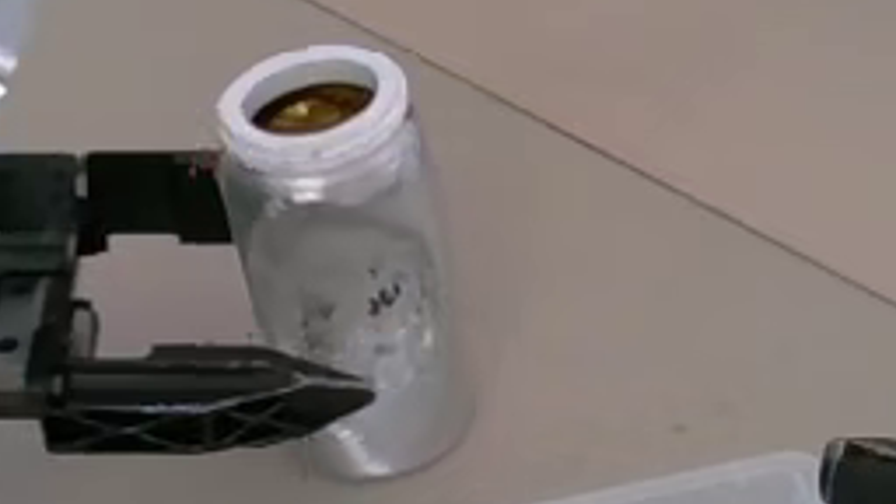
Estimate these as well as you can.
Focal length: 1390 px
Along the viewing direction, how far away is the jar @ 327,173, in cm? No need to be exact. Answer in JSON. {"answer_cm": 33}
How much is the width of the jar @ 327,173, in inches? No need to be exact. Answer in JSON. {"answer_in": 2}
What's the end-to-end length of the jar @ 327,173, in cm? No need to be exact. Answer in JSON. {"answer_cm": 12}
